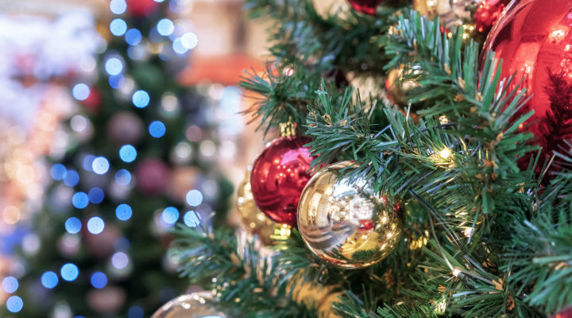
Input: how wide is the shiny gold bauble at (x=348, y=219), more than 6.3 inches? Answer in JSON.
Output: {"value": false}
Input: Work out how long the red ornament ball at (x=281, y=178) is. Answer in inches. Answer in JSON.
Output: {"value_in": 3.0}
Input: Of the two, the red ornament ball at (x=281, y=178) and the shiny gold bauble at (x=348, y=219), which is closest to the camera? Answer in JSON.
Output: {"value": "shiny gold bauble"}
